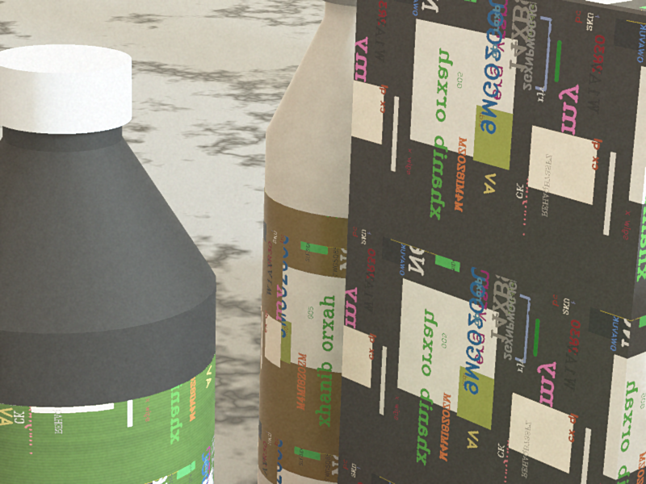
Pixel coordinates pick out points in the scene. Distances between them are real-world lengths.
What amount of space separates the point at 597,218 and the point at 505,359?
49mm

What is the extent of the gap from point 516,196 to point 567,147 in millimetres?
21

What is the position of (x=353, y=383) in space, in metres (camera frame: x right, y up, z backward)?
(0.008, -0.039, -0.457)

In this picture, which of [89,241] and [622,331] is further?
[622,331]

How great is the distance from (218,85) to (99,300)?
0.762 m

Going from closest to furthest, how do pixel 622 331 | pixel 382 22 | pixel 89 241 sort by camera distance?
pixel 89 241 → pixel 622 331 → pixel 382 22

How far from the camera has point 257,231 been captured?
799mm

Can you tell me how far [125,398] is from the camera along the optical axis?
0.353m

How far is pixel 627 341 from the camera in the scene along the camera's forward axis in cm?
38.5

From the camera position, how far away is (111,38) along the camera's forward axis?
4.069ft

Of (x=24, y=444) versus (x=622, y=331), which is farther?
(x=622, y=331)

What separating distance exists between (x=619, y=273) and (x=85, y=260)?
0.402ft

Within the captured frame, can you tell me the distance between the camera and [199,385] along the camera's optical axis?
370 millimetres

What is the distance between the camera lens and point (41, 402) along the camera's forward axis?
0.349m

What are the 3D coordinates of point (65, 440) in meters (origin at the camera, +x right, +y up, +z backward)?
(-0.054, -0.042, -0.352)

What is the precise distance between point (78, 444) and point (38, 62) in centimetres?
8.2

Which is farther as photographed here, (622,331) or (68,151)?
(622,331)

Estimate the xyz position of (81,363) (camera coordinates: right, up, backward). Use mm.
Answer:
(-50, -25, -347)

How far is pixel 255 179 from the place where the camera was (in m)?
0.886

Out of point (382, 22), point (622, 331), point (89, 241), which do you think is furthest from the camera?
point (382, 22)

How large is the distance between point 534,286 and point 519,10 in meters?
0.066

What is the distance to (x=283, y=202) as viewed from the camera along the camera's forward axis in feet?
1.572

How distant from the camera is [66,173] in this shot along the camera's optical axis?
353 millimetres
